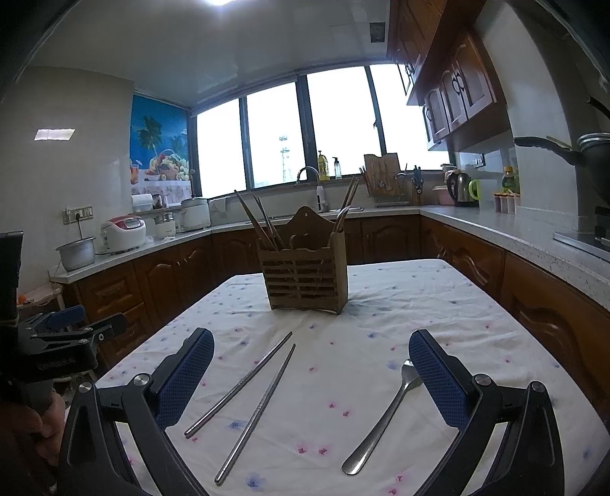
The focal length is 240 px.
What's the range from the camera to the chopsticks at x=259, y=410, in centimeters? 20.3 cm
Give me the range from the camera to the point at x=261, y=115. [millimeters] 2026 mm
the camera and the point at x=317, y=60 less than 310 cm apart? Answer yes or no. Yes
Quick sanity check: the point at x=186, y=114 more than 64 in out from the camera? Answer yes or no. Yes
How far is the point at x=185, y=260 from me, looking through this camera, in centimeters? 136.3 cm
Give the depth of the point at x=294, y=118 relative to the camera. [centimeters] 196.5 cm
